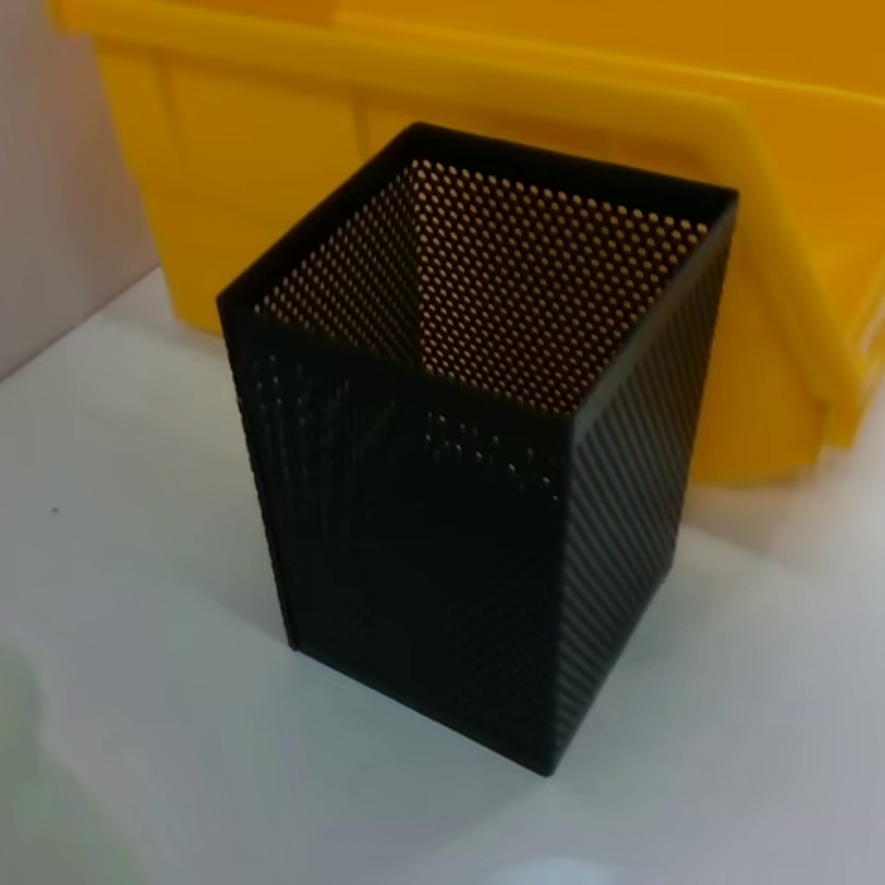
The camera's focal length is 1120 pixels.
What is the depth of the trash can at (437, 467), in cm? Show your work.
True size ≈ 13.2 cm
Edge pixels: (389, 693), (506, 143)
Apparent size = sqrt((506 - 389)^2 + (693 - 143)^2) = 562 px
Distance = focal length * true size / apparent size = 1120 * 13.2 / 562 = 26.3 cm
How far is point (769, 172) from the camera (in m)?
0.232
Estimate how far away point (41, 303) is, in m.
0.380
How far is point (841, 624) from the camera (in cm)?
28.0
